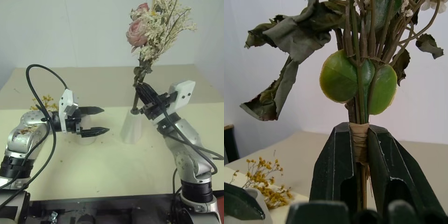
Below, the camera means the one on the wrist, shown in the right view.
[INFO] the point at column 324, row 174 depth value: 6 cm
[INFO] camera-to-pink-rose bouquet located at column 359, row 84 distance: 9 cm
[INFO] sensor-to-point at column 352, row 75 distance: 9 cm
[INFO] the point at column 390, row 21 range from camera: 9 cm
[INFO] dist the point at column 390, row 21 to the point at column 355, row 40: 2 cm
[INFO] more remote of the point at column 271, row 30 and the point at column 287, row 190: the point at column 287, row 190
